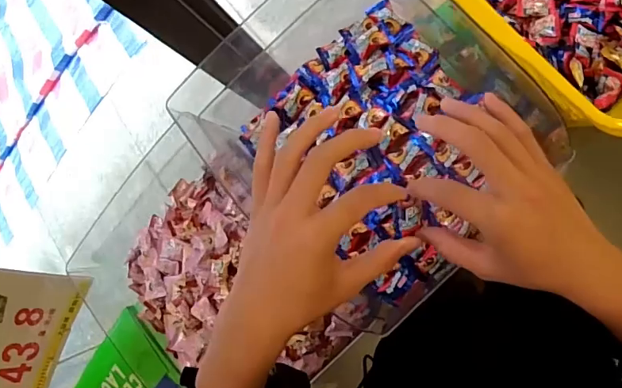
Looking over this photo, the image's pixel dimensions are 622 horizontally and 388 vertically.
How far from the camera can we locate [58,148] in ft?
6.850

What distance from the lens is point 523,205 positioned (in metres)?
0.285

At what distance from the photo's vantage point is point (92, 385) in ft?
2.389

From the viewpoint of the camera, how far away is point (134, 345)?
2.215 feet

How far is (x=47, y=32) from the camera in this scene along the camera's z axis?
7.289ft

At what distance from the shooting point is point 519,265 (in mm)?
296

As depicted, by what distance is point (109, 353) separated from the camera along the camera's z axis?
2.359 feet

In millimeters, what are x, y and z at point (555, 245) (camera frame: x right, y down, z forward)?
(155, 34, 283)

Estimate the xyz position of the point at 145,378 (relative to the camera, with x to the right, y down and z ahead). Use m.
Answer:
(-0.271, 0.267, 0.677)

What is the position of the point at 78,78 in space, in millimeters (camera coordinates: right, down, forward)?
(-1120, -490, 2035)

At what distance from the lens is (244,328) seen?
0.327 m

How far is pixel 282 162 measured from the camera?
0.332 m
